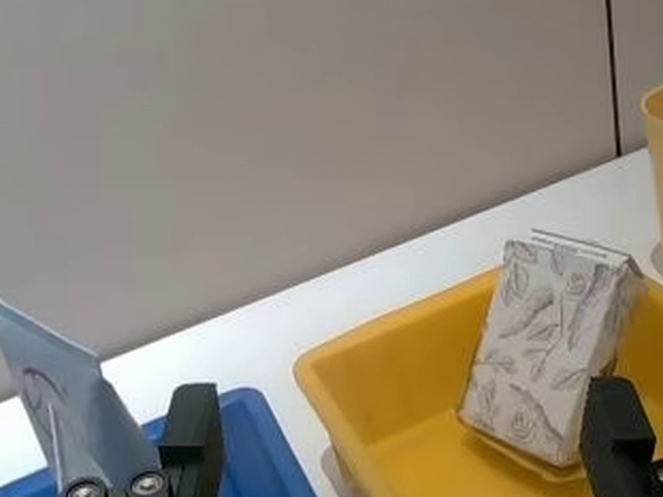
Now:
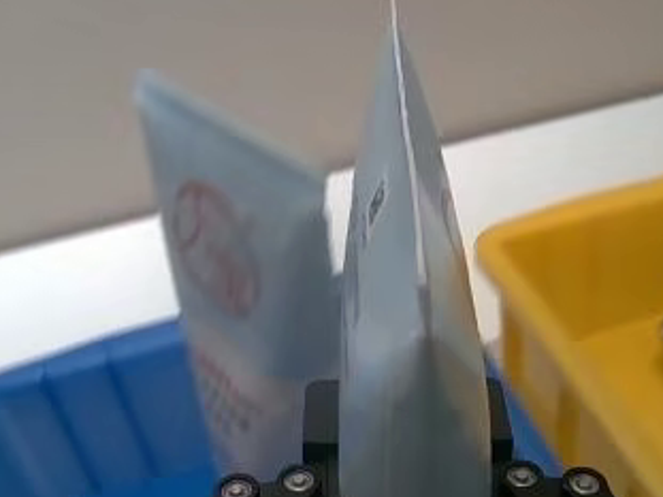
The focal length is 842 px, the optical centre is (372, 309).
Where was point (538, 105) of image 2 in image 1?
[388, 229]
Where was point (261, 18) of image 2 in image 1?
[131, 199]
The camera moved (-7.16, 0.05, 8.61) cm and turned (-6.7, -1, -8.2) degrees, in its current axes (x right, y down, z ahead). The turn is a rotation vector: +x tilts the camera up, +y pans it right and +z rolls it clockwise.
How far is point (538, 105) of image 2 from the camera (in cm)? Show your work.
Same point in image 1: (388, 229)
Lens distortion: small
Without the rotation = (388, 229) rotated by (6.7, 1, 8.2) degrees = (422, 133)
Disparity in x = 422 - 538 = -116 px
Pixels from centre = 422 - 372 = 50 px
Depth = (focal length * move right - pixels from centre * move ahead) / disparity = (842 * (-7.16) - 50 * 8.61) / (-116) = (-6028.72 - 430.5) / (-116) = -6459.22 / (-116) = 55.7 cm
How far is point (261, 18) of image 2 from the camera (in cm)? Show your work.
Same point in image 1: (131, 199)
Lens distortion: small
Without the rotation = (131, 199) rotated by (6.7, 1, 8.2) degrees = (167, 65)
Disparity in x = 167 - 261 = -94 px
Pixels from centre = 167 - 372 = -205 px
Depth = (focal length * move right - pixels from centre * move ahead) / disparity = (842 * (-7.16) - (-205) * 8.61) / (-94) = (-6028.72 - (-1765.05)) / (-94) = -4263.67 / (-94) = 45.4 cm
